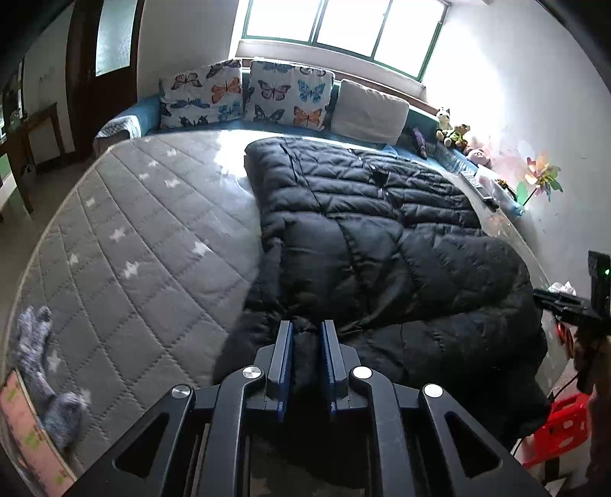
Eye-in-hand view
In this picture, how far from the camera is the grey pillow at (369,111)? 146.9 cm
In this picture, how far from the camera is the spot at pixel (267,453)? 13.0 cm
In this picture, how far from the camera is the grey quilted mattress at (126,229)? 23.3 cm
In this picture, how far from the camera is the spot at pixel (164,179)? 30.7 cm
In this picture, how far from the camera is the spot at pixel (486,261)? 22.3 cm
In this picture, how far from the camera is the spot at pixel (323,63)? 172.9 cm
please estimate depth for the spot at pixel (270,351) 9.4 cm
